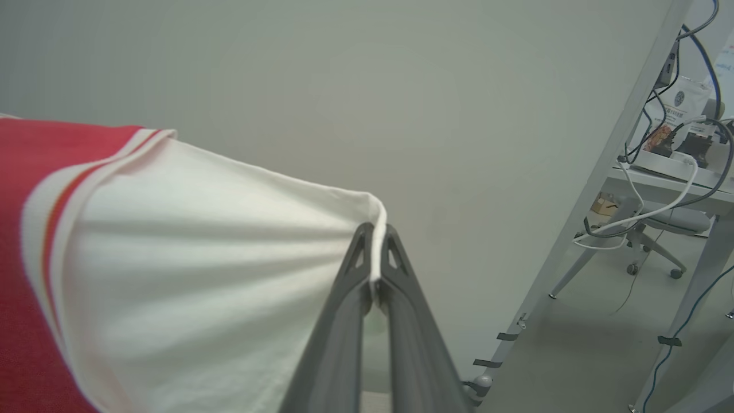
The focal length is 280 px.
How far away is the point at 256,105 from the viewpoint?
38.3 centimetres

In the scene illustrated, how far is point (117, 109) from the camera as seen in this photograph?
0.39 meters

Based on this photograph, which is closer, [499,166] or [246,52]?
[246,52]

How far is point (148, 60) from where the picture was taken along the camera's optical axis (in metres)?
0.36

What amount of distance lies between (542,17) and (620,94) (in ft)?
0.48

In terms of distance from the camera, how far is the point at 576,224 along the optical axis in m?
0.44

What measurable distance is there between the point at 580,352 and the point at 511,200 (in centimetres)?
119.2

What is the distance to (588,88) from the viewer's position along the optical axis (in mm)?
351

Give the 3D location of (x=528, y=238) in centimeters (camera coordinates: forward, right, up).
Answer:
(45.8, 26.6, -5.5)

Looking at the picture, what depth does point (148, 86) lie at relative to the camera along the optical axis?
1.240 ft

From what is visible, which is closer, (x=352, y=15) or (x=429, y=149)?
(x=352, y=15)

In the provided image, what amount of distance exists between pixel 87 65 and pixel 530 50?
0.59m

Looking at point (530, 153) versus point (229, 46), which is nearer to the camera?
point (229, 46)

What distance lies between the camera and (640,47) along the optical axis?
1.079 feet

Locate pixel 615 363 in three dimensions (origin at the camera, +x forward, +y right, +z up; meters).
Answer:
(1.118, 1.038, -0.661)

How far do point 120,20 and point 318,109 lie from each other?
11.01 inches

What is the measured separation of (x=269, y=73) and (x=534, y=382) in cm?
128.9

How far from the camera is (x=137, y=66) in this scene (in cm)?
36.8

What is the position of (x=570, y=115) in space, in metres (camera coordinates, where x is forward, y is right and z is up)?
(0.367, 0.272, 0.120)

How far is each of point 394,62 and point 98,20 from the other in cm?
39.5

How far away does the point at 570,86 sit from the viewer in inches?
13.86
